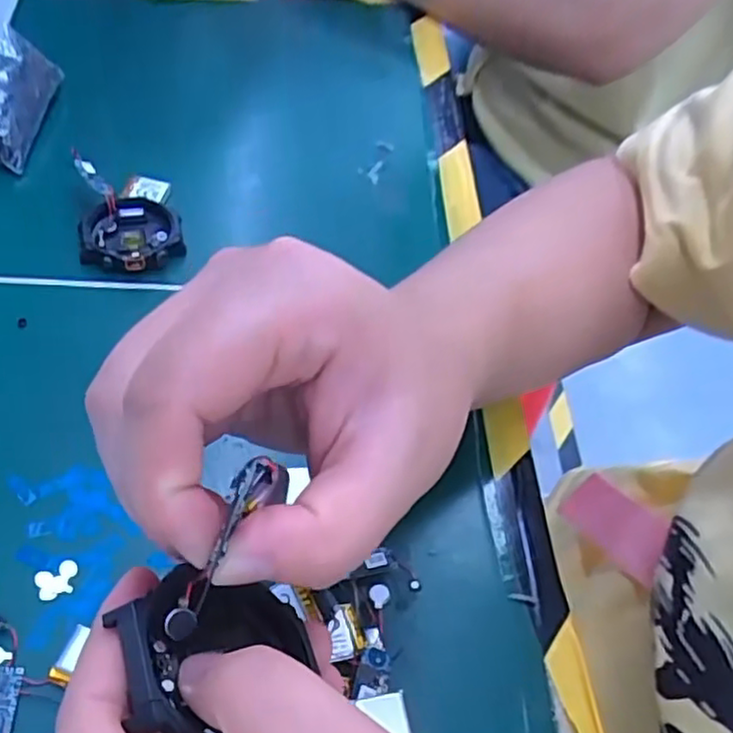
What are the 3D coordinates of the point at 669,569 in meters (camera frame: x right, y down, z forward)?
(0.116, 0.084, 0.296)

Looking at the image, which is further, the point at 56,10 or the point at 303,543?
the point at 56,10

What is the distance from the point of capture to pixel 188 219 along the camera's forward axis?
2.053ft

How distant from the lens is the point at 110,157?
59.1 centimetres

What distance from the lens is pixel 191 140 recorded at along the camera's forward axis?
0.59 meters

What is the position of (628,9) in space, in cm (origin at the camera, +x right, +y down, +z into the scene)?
(14.5, -20.4, 52.4)

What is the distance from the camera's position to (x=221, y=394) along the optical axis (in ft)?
0.45

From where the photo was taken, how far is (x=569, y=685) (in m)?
0.27

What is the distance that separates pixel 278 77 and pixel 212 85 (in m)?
0.05

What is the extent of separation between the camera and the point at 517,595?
276mm

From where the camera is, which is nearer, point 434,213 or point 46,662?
point 46,662

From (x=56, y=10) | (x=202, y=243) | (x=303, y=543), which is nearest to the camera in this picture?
(x=303, y=543)

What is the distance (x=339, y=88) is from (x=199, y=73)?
106 millimetres

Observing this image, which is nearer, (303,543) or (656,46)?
(303,543)

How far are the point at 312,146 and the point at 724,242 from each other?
375 millimetres

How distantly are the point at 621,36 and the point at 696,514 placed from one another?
13.60 inches

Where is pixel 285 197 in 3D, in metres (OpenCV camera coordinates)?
(-0.078, -0.138, 0.635)

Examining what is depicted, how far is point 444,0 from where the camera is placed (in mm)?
558

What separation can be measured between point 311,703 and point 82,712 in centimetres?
4.7

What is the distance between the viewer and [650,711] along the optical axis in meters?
0.34

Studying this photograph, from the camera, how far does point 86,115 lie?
0.57 m

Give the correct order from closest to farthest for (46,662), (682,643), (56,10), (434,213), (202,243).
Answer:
(46,662) → (682,643) → (434,213) → (56,10) → (202,243)

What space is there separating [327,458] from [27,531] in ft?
0.52
